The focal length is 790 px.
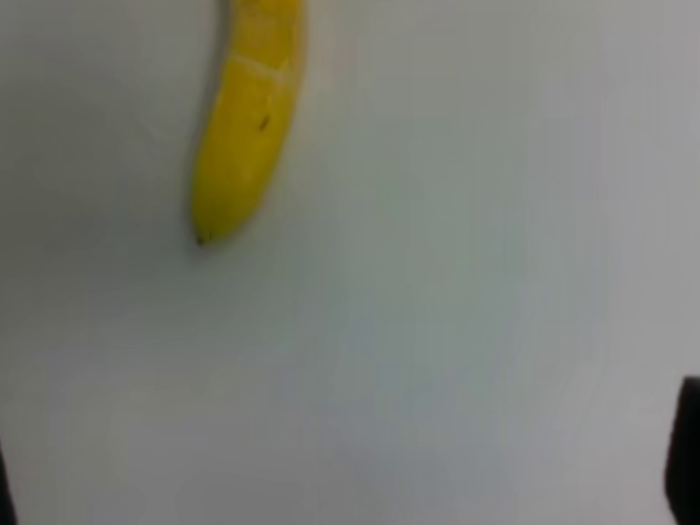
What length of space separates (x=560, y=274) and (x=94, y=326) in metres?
0.21

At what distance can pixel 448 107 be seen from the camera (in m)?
0.37

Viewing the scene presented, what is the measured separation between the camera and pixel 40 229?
366 mm

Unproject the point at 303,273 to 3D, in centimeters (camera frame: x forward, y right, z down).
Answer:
(36.0, -2.1, 0.5)

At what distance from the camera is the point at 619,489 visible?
346 mm

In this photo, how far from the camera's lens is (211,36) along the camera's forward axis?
0.38 m

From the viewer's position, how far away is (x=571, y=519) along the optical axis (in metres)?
0.35

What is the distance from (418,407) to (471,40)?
0.564 ft

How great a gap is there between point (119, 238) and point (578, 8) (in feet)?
0.78

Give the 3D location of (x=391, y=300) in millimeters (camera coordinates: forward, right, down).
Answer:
(358, 19, 17)

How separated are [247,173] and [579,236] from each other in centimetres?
15.2

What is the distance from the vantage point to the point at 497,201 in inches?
14.22

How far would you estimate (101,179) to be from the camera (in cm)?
36.8

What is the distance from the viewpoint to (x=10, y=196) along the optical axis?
36.8 centimetres

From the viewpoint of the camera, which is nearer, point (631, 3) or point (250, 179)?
point (250, 179)

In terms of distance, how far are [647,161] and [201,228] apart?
0.671 ft

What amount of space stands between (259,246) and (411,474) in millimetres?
123

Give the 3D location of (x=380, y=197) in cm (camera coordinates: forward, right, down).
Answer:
(36.3, 1.4, -3.0)

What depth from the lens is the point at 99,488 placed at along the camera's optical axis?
353 mm
